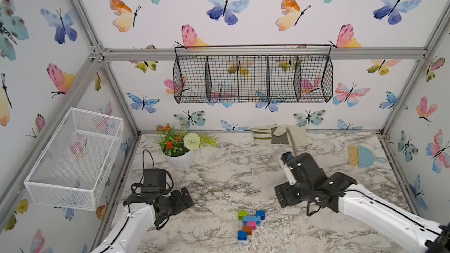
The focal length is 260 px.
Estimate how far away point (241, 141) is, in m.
1.204
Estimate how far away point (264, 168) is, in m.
1.109
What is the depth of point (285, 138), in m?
1.208
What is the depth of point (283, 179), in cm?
107.0
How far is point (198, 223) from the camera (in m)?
0.947
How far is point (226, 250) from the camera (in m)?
0.887
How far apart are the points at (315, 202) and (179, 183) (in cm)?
61.0
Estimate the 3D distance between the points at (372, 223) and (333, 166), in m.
0.602
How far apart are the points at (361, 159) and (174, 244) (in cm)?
82.4
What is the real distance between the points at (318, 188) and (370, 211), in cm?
11.8
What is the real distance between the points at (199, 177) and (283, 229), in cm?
39.4
